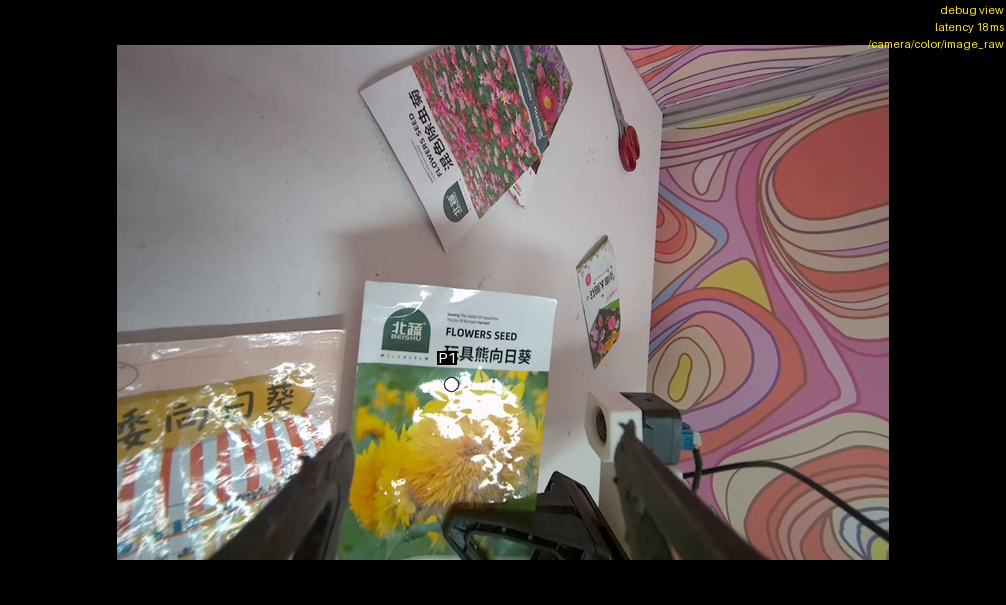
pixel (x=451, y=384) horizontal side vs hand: Left
